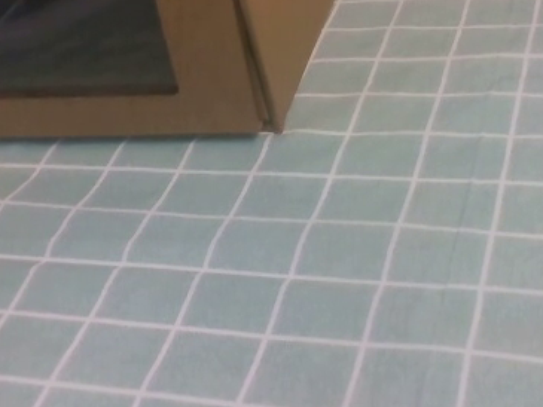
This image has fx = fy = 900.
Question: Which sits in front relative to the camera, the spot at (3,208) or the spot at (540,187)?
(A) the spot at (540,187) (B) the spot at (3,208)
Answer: (A) the spot at (540,187)

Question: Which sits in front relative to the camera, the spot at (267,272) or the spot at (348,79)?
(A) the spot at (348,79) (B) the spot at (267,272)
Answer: (B) the spot at (267,272)

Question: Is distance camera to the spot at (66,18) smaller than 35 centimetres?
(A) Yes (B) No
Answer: (B) No

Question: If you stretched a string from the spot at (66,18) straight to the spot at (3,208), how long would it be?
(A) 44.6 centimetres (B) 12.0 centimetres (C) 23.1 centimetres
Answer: (B) 12.0 centimetres

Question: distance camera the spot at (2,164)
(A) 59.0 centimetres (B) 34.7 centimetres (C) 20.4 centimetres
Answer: (A) 59.0 centimetres

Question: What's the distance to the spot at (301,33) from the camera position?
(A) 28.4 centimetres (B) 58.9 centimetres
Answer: (B) 58.9 centimetres

